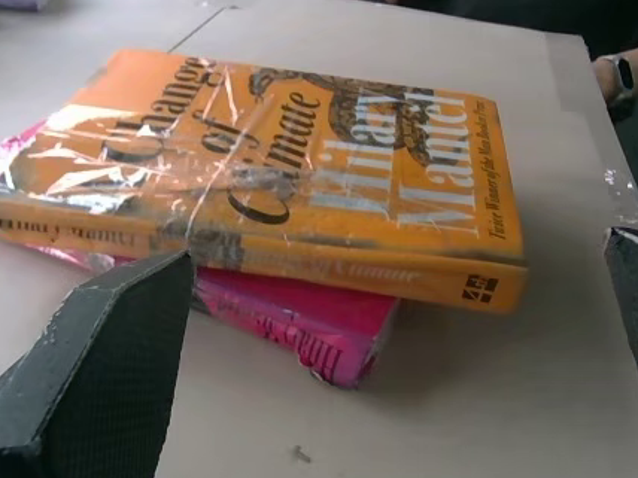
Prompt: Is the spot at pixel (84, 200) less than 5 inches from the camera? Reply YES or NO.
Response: NO.

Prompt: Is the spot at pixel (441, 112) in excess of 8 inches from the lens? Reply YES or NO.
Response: YES.

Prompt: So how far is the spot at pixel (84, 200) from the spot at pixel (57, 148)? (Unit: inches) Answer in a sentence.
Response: Going straight from the spot at pixel (84, 200) to the spot at pixel (57, 148) covers 1.7 inches.

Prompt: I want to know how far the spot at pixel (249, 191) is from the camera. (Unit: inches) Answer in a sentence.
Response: The spot at pixel (249, 191) appears at a camera distance of 9.6 inches.

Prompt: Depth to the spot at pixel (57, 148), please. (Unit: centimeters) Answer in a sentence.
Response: Relative to the camera, the spot at pixel (57, 148) sits at a depth of 26.9 centimeters.

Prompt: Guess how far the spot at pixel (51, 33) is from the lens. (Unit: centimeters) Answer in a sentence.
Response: The depth of the spot at pixel (51, 33) is 50.7 centimeters.

